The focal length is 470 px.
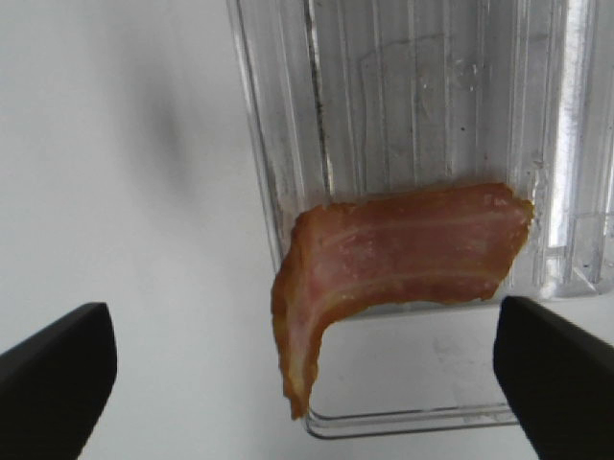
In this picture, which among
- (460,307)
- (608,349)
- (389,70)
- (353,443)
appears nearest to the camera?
(608,349)

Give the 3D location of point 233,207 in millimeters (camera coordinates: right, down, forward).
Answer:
(-27, -1, 177)

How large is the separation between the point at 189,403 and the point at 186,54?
0.153 m

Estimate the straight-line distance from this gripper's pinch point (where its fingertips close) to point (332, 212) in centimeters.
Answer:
5.8

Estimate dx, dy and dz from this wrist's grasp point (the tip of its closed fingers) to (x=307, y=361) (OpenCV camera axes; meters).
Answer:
(0.001, 0.014, 0.021)

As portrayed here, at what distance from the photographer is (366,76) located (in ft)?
0.517

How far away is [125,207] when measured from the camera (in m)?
0.177

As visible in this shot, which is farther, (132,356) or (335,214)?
(132,356)

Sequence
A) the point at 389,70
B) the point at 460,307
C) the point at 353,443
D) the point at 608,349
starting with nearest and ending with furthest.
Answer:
the point at 608,349
the point at 389,70
the point at 460,307
the point at 353,443

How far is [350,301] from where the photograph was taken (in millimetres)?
175

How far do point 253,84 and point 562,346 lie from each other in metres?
0.116

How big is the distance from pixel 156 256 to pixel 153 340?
4.1 cm

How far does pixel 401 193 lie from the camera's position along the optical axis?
6.83 inches

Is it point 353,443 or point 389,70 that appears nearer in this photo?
point 389,70

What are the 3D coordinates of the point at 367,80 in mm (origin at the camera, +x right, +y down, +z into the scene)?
(21, -43, 158)

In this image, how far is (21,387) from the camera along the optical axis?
83mm

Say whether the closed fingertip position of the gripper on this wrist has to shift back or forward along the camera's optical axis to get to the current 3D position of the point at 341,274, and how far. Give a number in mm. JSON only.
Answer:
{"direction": "forward", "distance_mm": 50}

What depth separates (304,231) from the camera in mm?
147

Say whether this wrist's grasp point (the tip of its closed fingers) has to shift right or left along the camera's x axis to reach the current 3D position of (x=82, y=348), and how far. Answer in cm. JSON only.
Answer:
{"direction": "left", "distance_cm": 4.8}

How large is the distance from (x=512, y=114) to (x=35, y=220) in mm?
176

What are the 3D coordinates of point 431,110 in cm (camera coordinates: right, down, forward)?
(4.3, -3.4, 16.2)

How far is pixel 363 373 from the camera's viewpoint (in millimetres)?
208

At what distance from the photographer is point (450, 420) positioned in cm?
21.9

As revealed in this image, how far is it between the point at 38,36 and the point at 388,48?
11.2 cm

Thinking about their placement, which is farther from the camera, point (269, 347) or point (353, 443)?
point (353, 443)

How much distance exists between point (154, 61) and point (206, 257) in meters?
0.074

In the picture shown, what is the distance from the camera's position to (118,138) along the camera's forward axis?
0.547ft
